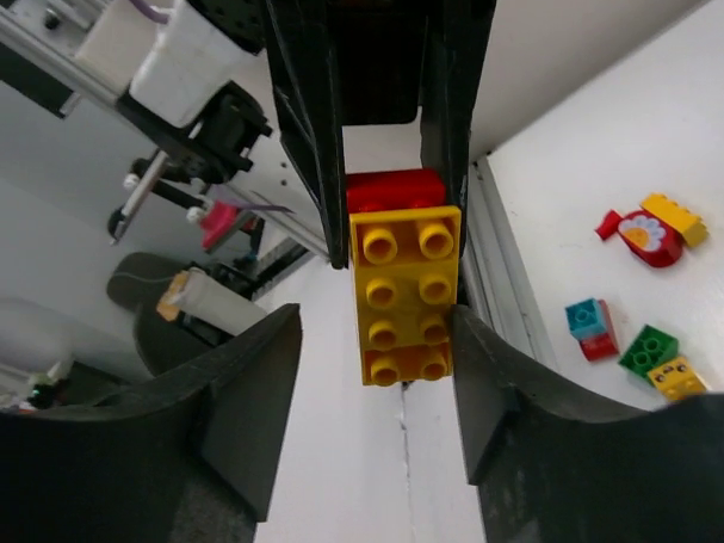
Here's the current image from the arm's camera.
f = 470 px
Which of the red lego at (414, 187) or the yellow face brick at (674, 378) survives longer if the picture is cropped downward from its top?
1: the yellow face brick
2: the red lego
1: the yellow face brick

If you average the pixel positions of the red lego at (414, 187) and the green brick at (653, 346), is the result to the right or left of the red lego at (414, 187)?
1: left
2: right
2: right

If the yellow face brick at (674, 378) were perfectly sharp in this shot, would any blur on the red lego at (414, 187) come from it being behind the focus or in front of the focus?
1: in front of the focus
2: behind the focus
1: in front of the focus

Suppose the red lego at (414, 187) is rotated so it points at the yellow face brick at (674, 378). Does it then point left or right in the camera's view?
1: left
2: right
2: right

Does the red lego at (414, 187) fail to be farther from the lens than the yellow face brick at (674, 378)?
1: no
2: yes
2: yes

